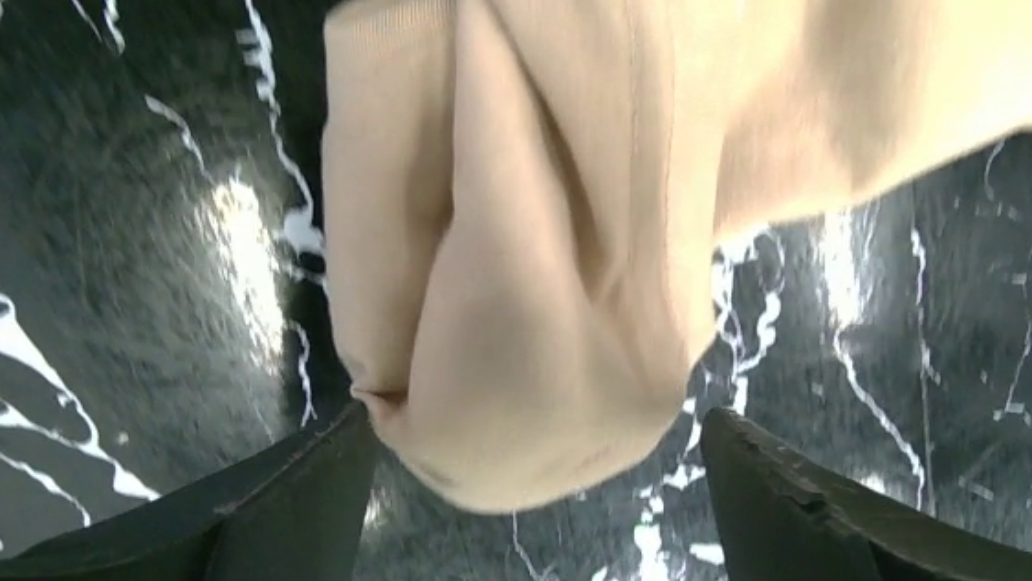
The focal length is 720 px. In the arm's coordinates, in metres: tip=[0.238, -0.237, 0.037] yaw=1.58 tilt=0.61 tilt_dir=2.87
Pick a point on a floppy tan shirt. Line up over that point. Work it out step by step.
Floppy tan shirt: pixel (592, 85)
Where the gripper would land: (539, 430)
Offset right in the image ~ 0.007 m
Offset up in the image ~ 0.068 m
Image right, in the arm's axes = (cos(yaw), sin(yaw)) = (cos(1.58), sin(1.58)) = (-0.009, 1.000)
Image up, in the arm's axes = (-sin(yaw), cos(yaw)) = (-1.000, -0.009)
Move = offset right * image right + offset up * image up = 0.007 * (-0.009, 1.000) + 0.068 * (-1.000, -0.009) = (-0.068, 0.006) m
Target = tip + move = (0.238, -0.237) + (-0.068, 0.006) = (0.170, -0.231) m
Distance to move = sqrt((-0.068)**2 + 0.006**2) = 0.068 m
Already lined up (within 0.02 m)? 0.068 >= 0.02, so no
